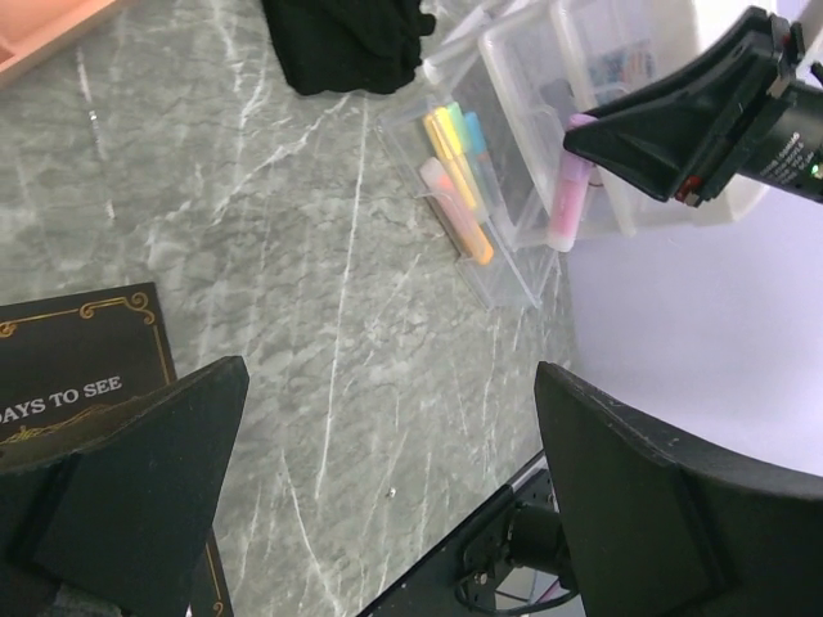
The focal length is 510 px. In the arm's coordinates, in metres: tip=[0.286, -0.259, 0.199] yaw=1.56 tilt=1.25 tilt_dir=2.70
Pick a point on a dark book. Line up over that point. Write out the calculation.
Dark book: pixel (81, 354)
Spot straight below the gripper: (132, 376)
Error right in the picture ≈ -0.025 m
Error up in the picture ≈ 0.009 m
Picture right, in the arm's axes = (cos(yaw), sin(yaw)) = (cos(1.56), sin(1.56)) = (0.011, 1.000)
Picture up, in the arm's axes = (-sin(yaw), cos(yaw)) = (-1.000, 0.011)
Move = error right × picture right + error up × picture up = -0.025 × (0.011, 1.000) + 0.009 × (-1.000, 0.011) = (-0.009, -0.025) m
Target = tip + move = (0.286, -0.259) + (-0.009, -0.025) = (0.277, -0.284) m
Length of the move = √((-0.009)² + (-0.025)²) = 0.027 m
Lined up before moving (within 0.02 m)? 0.027 ≥ 0.02, so no
